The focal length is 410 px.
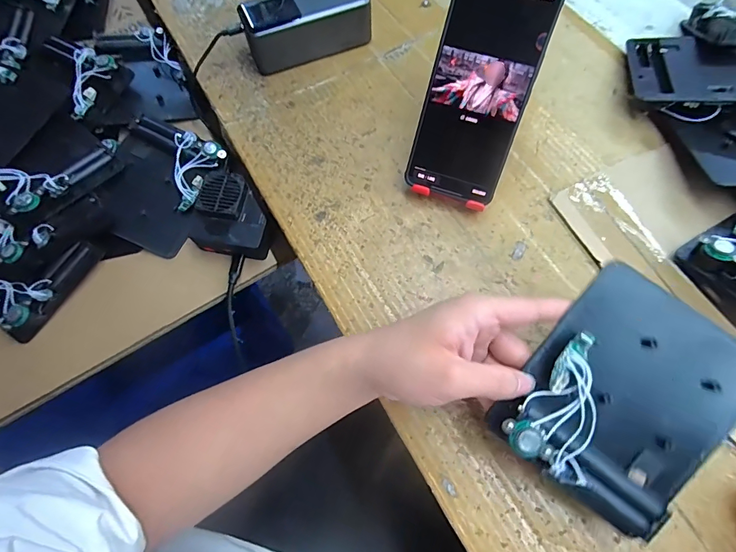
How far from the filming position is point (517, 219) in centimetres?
35.7

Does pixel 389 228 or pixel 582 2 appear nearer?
pixel 389 228

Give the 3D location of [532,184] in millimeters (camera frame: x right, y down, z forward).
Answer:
(153, -85, 369)

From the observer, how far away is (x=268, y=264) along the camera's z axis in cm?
41.4

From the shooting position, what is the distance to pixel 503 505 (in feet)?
0.92

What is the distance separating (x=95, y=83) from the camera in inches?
17.68

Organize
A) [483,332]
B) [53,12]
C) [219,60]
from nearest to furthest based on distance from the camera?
[483,332] → [219,60] → [53,12]

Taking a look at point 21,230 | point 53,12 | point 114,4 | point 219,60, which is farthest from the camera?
point 114,4

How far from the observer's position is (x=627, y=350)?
24.9cm

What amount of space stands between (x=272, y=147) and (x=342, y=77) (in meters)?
0.11

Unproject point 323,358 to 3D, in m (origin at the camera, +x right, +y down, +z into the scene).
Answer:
(-0.029, 0.055, 0.277)

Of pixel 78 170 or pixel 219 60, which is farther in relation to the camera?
pixel 219 60

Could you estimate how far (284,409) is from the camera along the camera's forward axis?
0.29 metres

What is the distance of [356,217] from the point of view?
14.30 inches

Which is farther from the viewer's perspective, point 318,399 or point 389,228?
point 389,228

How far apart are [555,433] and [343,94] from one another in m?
0.36

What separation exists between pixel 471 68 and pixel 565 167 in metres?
0.14

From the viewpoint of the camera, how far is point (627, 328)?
0.815 ft

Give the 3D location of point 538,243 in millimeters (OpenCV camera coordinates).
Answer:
(147, -28, 347)

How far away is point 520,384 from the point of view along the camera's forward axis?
0.25 metres

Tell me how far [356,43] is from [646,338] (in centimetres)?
39.7

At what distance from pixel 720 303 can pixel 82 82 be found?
650 millimetres

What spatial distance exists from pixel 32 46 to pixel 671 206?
68.8cm
